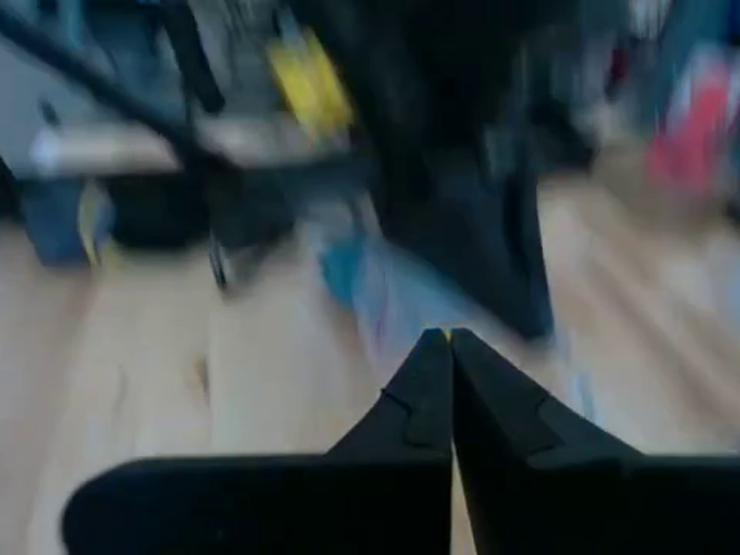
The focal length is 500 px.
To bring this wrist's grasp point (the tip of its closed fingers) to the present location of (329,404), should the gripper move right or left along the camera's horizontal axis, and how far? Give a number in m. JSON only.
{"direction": "left", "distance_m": 0.045}

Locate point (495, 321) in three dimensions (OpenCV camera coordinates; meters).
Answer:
(0.049, 0.017, 0.194)

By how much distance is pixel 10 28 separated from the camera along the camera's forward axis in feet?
1.248

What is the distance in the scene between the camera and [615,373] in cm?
35.7

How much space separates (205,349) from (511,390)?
324mm

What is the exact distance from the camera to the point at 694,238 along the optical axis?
0.494 metres

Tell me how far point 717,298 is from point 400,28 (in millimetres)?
398

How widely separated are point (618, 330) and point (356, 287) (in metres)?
0.213

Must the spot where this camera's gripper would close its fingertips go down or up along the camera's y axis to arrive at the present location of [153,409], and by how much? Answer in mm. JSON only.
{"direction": "down", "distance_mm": 65}

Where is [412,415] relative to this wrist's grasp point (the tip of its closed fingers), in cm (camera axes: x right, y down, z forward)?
(-1.3, 0.1, -4.0)

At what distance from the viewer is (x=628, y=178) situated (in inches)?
19.91

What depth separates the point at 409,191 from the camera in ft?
0.581

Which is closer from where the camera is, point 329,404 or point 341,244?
point 329,404

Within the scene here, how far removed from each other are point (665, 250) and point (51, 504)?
0.524m

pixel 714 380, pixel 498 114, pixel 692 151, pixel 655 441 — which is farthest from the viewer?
pixel 692 151

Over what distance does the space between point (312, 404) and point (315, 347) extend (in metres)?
0.049

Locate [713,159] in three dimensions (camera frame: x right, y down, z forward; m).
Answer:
(0.335, -0.115, 0.464)

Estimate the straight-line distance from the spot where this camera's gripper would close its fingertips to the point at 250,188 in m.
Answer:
0.073

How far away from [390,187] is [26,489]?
0.881 ft

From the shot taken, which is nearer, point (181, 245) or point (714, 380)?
point (714, 380)

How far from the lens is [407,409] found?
0.231 ft

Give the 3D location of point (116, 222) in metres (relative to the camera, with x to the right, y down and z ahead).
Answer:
(-0.208, -0.045, 0.429)

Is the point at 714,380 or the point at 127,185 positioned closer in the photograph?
the point at 714,380

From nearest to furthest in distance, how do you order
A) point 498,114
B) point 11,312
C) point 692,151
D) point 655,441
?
point 498,114
point 655,441
point 11,312
point 692,151

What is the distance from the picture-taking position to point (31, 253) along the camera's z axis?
44.2cm

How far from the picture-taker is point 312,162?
0.132 meters

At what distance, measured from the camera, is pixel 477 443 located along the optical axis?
8.0 cm
